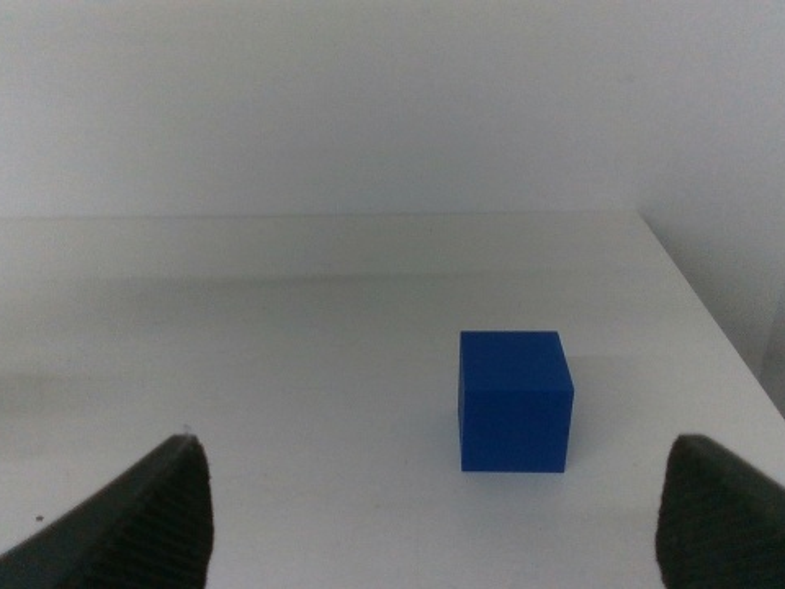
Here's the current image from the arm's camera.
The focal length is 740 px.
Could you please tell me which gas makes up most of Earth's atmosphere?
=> Nitrogen
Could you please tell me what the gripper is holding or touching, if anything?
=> Nothing
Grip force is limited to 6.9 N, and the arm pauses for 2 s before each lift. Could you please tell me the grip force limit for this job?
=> 6.9 N
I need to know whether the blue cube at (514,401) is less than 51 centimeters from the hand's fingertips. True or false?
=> True.
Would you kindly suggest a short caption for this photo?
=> Blue cube on a white table
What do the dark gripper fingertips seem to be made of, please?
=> Black rubber or plastic
